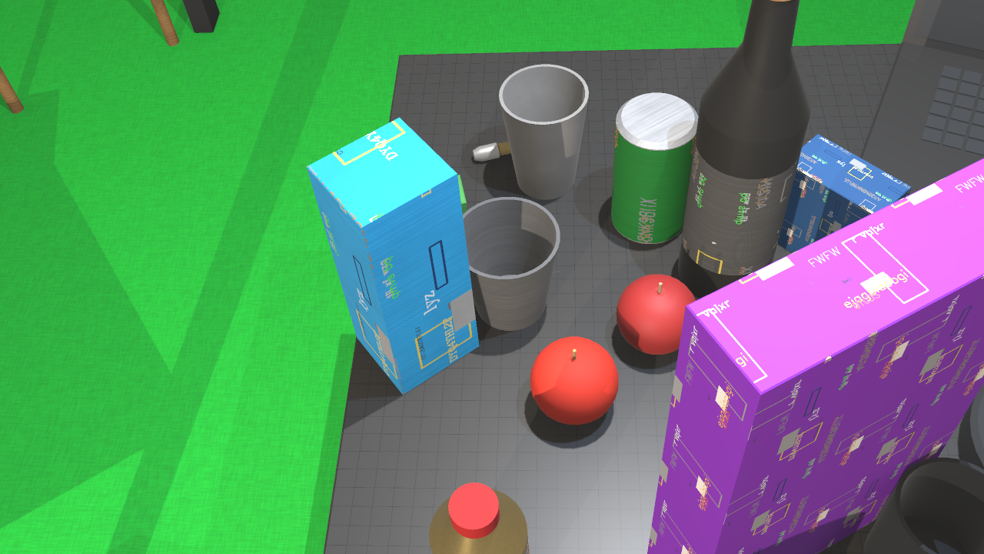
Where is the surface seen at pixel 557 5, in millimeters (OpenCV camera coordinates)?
(156, -645, 2343)

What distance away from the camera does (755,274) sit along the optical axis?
465mm

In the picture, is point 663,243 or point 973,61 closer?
point 663,243

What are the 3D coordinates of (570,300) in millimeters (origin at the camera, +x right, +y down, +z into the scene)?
(66, 20, 832)

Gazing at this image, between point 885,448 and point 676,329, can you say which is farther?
point 676,329

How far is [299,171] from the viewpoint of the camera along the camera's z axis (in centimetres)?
204.9

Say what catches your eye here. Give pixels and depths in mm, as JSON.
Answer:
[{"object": "plug", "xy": [491, 151], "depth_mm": 929}, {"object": "box", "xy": [399, 251], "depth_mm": 664}]

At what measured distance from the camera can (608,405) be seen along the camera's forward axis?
73.1 centimetres

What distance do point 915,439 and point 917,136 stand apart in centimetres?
40.7

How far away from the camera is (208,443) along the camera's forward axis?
5.453ft

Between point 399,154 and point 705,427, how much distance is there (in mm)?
286

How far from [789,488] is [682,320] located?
0.746 ft

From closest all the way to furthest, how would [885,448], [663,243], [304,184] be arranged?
[885,448] → [663,243] → [304,184]

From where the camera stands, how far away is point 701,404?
488mm

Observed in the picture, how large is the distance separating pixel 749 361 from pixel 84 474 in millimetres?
1471

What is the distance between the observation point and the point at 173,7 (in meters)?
2.431

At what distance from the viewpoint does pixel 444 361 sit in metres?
0.789

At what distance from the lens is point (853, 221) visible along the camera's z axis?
0.769 m
